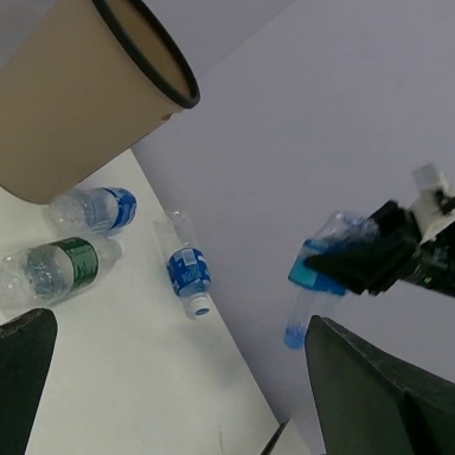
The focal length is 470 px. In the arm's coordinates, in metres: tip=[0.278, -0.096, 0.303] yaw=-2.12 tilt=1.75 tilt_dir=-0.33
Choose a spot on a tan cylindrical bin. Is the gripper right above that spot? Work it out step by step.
Tan cylindrical bin: at (100, 74)
Spot straight below the gripper: left of the image
Error right in the image: about -0.059 m, after correcting for the viewing angle (in raw pixels, the point is right of the landing spot)
Error up in the image: about 0.406 m
Image right, in the arm's axes = (cos(yaw), sin(yaw)) = (cos(-2.12), sin(-2.12)) = (-0.522, -0.853)
Image up, in the arm's axes = (-sin(yaw), cos(yaw)) = (0.853, -0.522)
Move = error right * image right + error up * image up = -0.059 * (-0.522, -0.853) + 0.406 * (0.853, -0.522) = (0.377, -0.162) m
New position = tip + move = (0.278, -0.096) + (0.377, -0.162) = (0.655, -0.258) m
Length of the move = sqrt(0.377^2 + (-0.162)^2) = 0.410 m
Lined up (within 0.02 m)? 0.410 >= 0.02, so no
